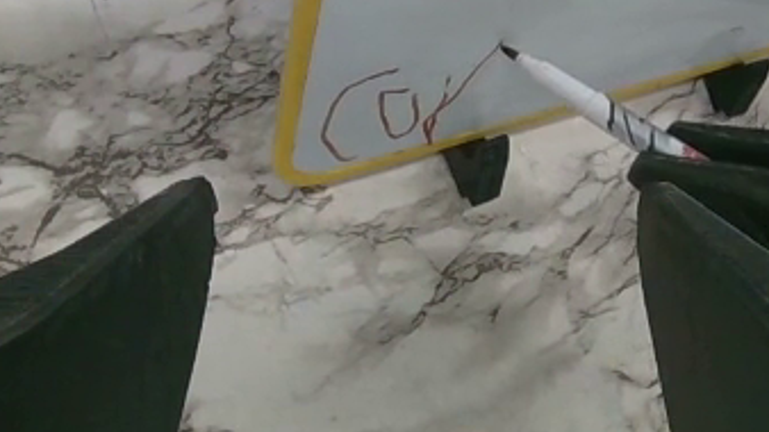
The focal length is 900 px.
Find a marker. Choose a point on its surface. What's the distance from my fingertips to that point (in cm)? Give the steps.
Where the fingertips would meet: pixel (424, 204), depth ≈ 14.9 cm
Marker: pixel (590, 103), depth ≈ 28.2 cm
Ahead = object depth − fingertip depth = 28.2 − 14.9 = 13.3 cm
Right of the fingertips ≈ 4.6 cm
Down from the fingertips ≈ -1.5 cm
Total distance = √(ahead² + right² + down²) = √(13.3² + 4.6² + (-1.5)²) = 14.2 cm
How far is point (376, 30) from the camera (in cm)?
25.1
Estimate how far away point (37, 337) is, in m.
0.09
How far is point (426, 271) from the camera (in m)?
0.34
